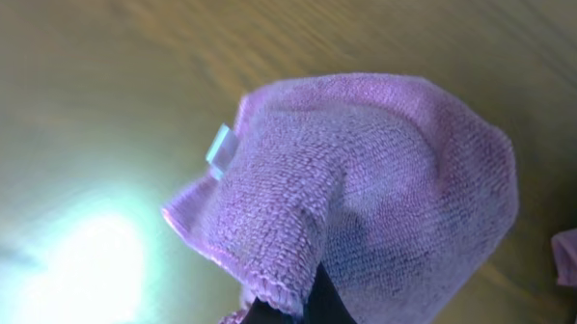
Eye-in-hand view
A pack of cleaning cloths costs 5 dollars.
distance from camera to the point at (289, 74), in centimeters? Digits only. 26.2
What's the camera depth reading for the point at (156, 29), in centimeters? Digits only. 25.9
camera to the small white label at (219, 151) distance pls
[centimeters] Digits only. 24.4
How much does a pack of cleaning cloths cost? A pack of cleaning cloths costs 5 dollars.
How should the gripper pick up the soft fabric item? Pinch a fold and lift gently
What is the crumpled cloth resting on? A brown, wood-like surface
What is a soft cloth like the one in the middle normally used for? Wiping or drying things
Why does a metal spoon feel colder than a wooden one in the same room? Metal conducts heat away from your hand faster than wood does.
